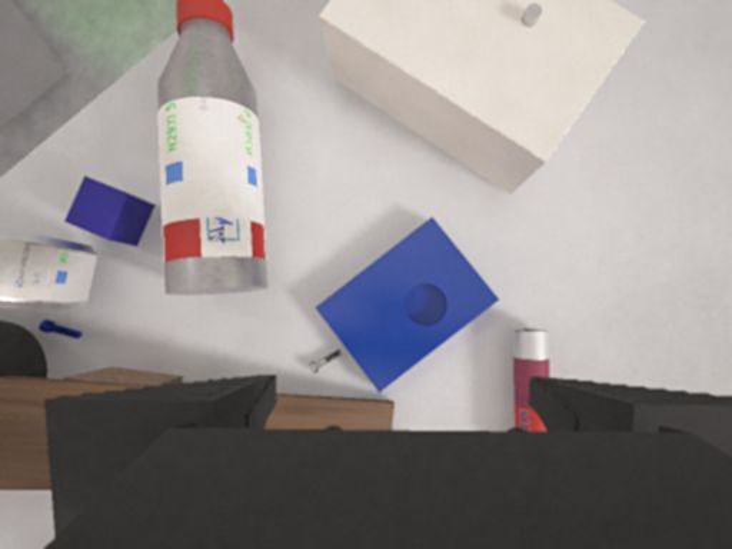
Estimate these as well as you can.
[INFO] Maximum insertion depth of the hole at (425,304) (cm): 0.6
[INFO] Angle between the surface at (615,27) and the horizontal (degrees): 0
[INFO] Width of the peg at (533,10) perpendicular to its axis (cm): 0.7
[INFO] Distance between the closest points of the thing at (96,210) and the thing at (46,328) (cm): 5.8
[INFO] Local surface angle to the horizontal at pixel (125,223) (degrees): 90
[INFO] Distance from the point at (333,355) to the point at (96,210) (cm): 15.2
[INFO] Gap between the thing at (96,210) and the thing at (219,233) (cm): 2.1
